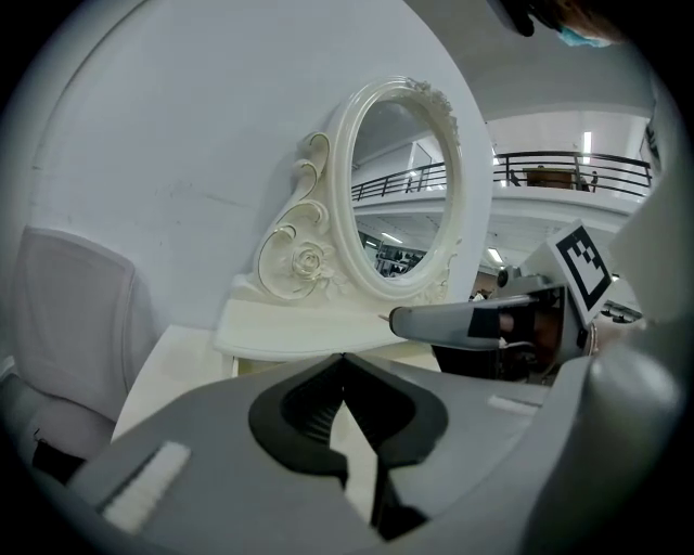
Prompt: Compute the depth of the spot at pixel (248, 236) in camera coordinates. Measure in inches. Format: JSON
Response: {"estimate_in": 10.7}

Prompt: What's the camera's distance to the spot at pixel (279, 253)? Measure in inches. Format: JSON
Response: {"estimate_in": 10.6}

Prompt: Camera-to-spot at pixel (239, 366) range? Measure in inches. Format: JSON
Response: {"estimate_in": 6.0}

Prompt: how much deeper in the frame is the spot at pixel (211, 374) than the spot at pixel (236, 356)
Measure in inches. Format: JSON
Response: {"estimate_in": 1.3}

Prompt: Is the spot at pixel (306, 267) nearer the camera than the spot at pixel (344, 391), or is it the reverse? Format: JSON
Response: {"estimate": "spot at pixel (344, 391)"}

Prompt: distance the spot at pixel (239, 366) and the spot at pixel (306, 267)
Measure in inches. Format: JSON
Response: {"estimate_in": 7.1}

